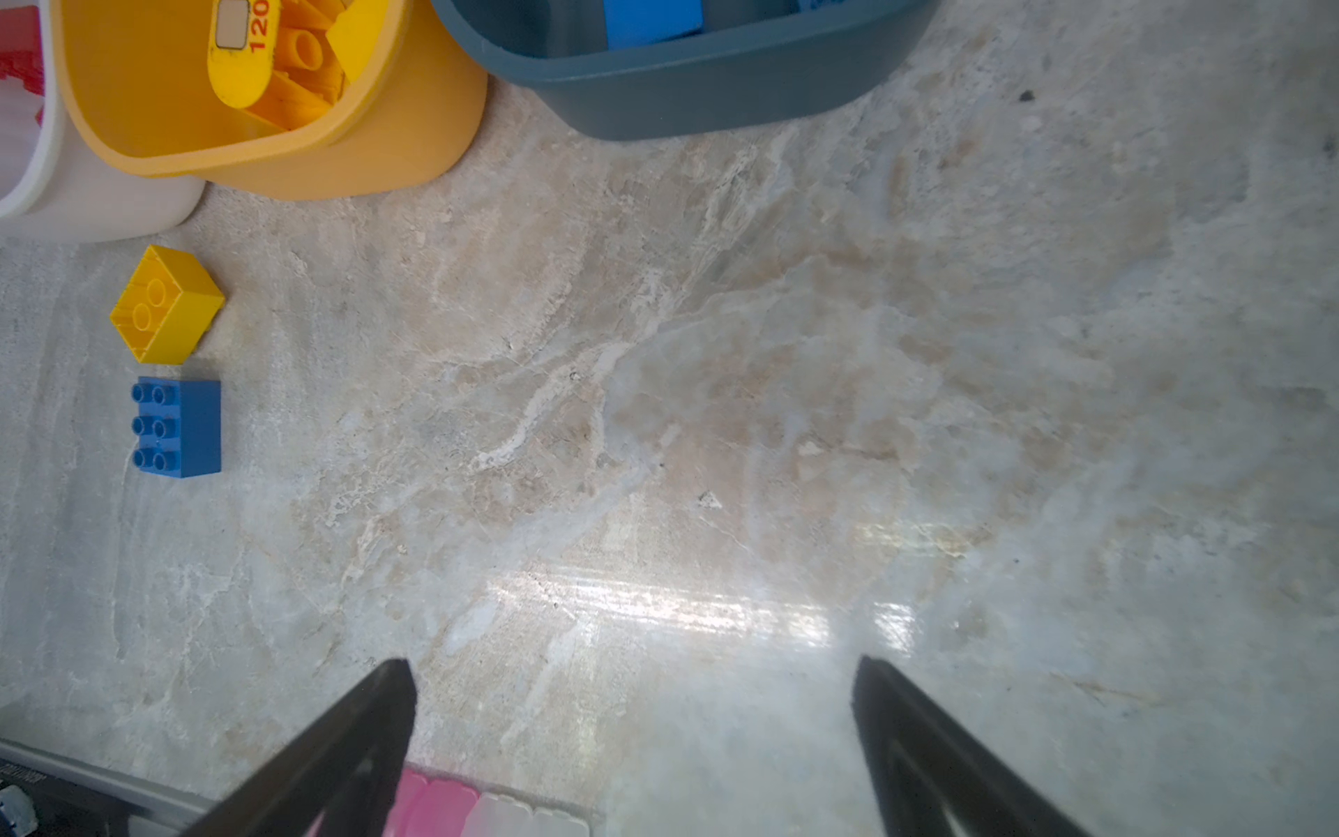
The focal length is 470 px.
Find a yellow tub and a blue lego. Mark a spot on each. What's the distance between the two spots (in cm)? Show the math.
Yellow tub: pixel (150, 117), depth ≈ 19.9 cm
Blue lego: pixel (178, 423), depth ≈ 24.2 cm
Gap in the image plane ≈ 12.6 cm
Depth gap = 24.2 - 19.9 = 4.3 cm
Total distance = √(gap in the image plane² + depth gap²) = √(12.6² + 4.3²) = 13.3 cm
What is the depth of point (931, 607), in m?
0.17
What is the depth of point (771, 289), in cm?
17.8
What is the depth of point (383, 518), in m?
0.23
